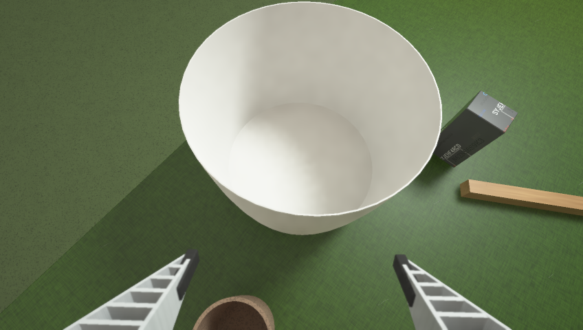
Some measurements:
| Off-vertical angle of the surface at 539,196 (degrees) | 90 |
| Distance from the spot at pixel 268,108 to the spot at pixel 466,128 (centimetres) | 30 |
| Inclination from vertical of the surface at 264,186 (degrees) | 90 |
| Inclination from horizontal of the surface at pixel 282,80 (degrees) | 84 |
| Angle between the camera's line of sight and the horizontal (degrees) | 66 |
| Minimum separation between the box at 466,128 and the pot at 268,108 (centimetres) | 8 |
